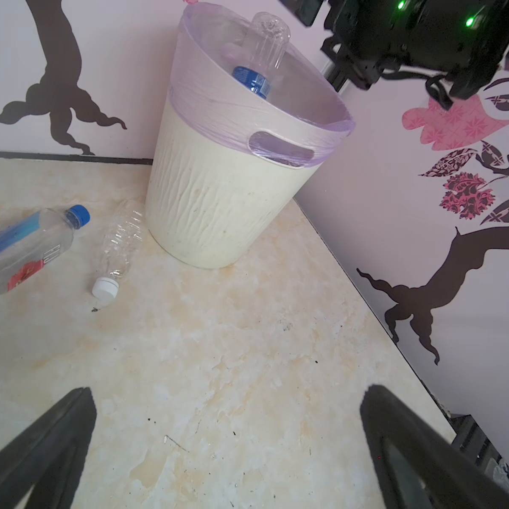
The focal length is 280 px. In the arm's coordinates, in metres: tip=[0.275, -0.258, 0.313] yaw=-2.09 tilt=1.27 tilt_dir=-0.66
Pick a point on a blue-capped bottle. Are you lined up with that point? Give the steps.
Blue-capped bottle: pixel (20, 251)
Where the gripper would land if lowered vertically: (104, 496)
Error right in the picture ≈ -0.182 m
Error up in the picture ≈ 0.242 m
Picture right, in the arm's axes = (cos(yaw), sin(yaw)) = (cos(-2.09), sin(-2.09)) = (-0.496, -0.868)
Picture up, in the arm's axes = (-sin(yaw), cos(yaw)) = (0.868, -0.496)
Move = error right × picture right + error up × picture up = -0.182 × (-0.496, -0.868) + 0.242 × (0.868, -0.496) = (0.300, 0.038) m
New position = tip + move = (0.275, -0.258) + (0.300, 0.038) = (0.575, -0.220) m
Length of the move = √(0.300² + 0.038²) = 0.302 m
Lined up (within 0.02 m)? 0.302 ≥ 0.02, so no
